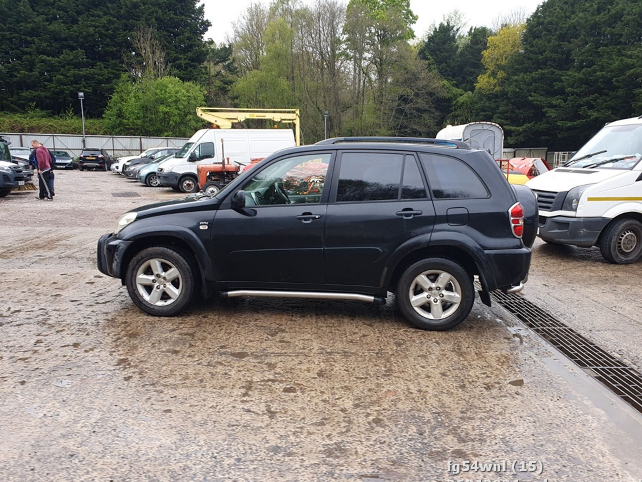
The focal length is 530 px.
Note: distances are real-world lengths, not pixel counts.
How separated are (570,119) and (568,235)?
14.2m

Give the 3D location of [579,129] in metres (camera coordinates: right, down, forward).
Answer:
(10.01, -4.32, 20.57)

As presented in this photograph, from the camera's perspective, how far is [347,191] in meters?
5.38

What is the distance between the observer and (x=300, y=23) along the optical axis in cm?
2401

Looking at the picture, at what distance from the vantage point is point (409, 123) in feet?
133

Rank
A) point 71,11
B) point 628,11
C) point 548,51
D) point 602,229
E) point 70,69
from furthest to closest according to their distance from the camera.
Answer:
point 548,51 → point 602,229 → point 70,69 → point 71,11 → point 628,11

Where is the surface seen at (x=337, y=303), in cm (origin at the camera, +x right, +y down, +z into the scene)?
(20, 75, 632)

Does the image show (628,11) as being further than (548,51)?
No

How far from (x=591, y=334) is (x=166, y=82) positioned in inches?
706

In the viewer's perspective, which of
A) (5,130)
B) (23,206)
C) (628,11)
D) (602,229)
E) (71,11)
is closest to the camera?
(628,11)

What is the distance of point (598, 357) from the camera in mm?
4776

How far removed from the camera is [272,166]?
5.57m

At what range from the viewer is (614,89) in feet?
13.3

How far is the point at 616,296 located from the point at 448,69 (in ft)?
168

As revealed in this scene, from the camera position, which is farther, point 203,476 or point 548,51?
point 548,51

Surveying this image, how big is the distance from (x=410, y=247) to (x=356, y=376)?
1.51m

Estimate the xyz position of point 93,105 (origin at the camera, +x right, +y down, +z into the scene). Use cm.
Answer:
(-164, -97, 377)

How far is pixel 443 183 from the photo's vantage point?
17.6ft

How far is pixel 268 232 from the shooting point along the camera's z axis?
17.5 ft

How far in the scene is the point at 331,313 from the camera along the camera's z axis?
5.89 meters

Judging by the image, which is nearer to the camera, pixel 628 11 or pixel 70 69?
pixel 628 11

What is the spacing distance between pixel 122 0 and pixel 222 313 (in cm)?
357

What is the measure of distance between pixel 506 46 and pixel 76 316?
4815 centimetres
